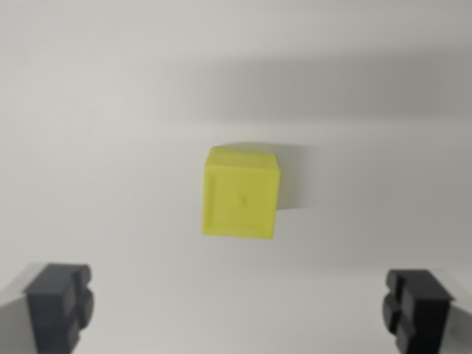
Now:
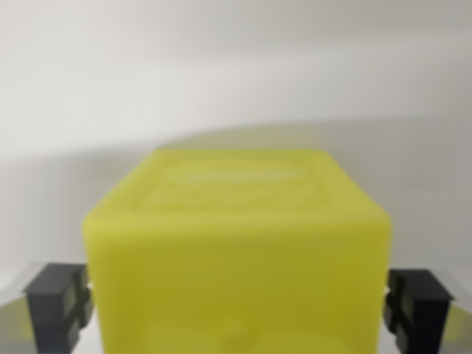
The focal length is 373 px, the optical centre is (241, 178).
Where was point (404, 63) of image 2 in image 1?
[303, 125]
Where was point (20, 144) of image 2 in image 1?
[161, 140]
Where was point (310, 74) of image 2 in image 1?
[270, 125]
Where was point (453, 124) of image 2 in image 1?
[320, 148]
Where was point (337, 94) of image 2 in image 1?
[279, 133]
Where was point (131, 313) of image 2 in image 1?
[212, 190]
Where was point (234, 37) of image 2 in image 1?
[244, 110]
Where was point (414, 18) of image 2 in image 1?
[307, 110]
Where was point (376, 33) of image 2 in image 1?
[294, 114]
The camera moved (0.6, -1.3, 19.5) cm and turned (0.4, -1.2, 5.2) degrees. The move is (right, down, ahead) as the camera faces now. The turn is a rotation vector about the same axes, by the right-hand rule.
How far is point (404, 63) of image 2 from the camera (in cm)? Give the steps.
Match in image 1: (303, 125)
Lens distortion: small
Corrected for the turn = (303, 125) rotated by (-0.4, 1.2, -5.2) degrees = (306, 122)
Disparity in x = 306 - 404 = -98 px
Pixels from centre = 306 - 241 = 65 px
Depth = (focal length · move right - pixels from centre · move ahead) / disparity = (373 · 0.6 - 65 · 19.5) / (-98) = (223.8 - 1267.5) / (-98) = -1043.7 / (-98) = 10.7 cm
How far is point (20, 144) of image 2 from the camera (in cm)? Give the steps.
Match in image 1: (161, 140)
Lens distortion: small
Corrected for the turn = (161, 140) rotated by (-0.4, 1.2, -5.2) degrees = (166, 150)
Disparity in x = 166 - 20 = 146 px
Pixels from centre = 166 - 241 = -75 px
Depth = (focal length · move right - pixels from centre · move ahead) / disparity = (373 · 0.6 - (-75) · 19.5) / 146 = (223.8 - (-1462.5)) / 146 = 1686.3 / 146 = 11.5 cm
